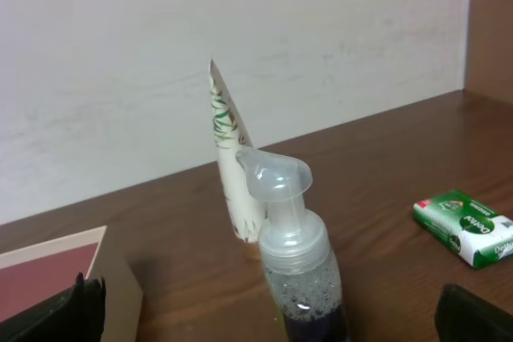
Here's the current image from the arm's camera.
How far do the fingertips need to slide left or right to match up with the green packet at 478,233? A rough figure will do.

Right: 0.19m

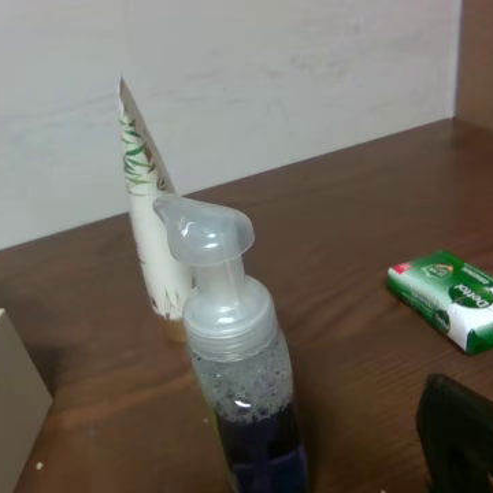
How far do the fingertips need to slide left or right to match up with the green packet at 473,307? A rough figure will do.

Right: 0.19m

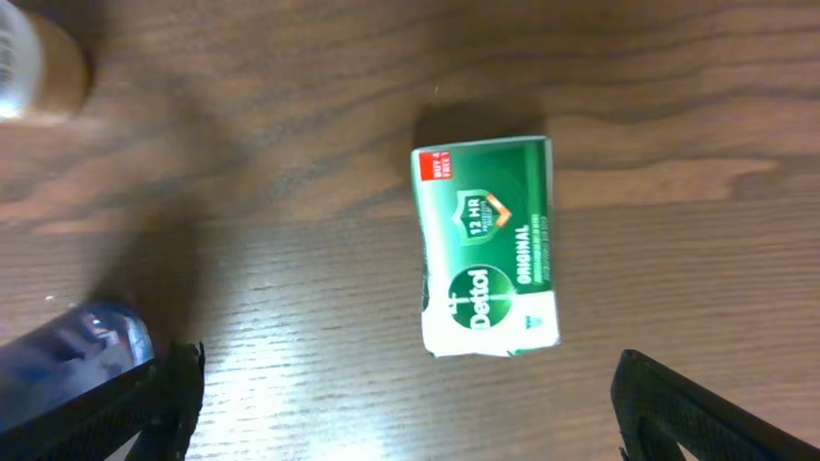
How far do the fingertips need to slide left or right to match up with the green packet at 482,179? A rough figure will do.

Right: 0.03m

